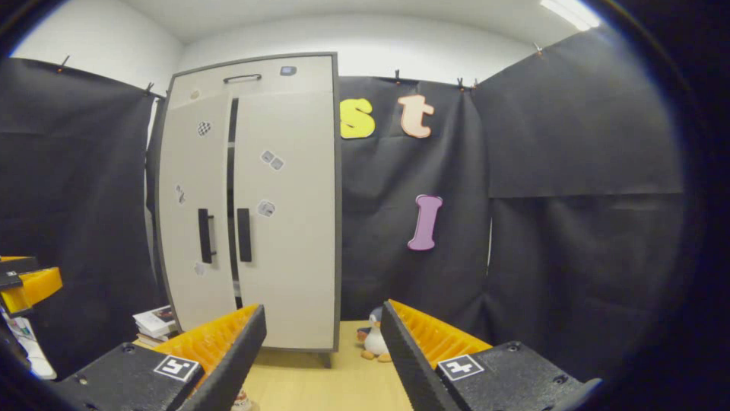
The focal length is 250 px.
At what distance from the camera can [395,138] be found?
119.7 centimetres

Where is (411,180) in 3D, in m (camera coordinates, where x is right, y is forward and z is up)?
(0.235, 1.210, 0.144)

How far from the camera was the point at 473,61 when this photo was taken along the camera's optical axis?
1237 mm

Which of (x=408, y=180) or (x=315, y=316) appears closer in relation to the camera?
(x=315, y=316)

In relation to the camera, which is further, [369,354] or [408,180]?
[408,180]

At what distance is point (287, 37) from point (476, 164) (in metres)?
1.450

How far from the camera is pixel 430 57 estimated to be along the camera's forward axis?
4.007 feet

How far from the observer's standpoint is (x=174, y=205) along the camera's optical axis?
20.09 inches

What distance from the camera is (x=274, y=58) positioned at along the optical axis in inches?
21.91

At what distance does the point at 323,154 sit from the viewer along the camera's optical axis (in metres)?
0.578

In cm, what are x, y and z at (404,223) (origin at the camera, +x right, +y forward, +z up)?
(19.7, 119.8, -9.9)

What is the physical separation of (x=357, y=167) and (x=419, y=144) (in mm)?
354

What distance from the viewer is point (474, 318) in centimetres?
121.0

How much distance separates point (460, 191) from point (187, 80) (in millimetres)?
1293

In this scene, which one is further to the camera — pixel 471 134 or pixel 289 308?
pixel 471 134

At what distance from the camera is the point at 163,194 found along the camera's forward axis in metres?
0.502

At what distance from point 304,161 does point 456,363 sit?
562 millimetres
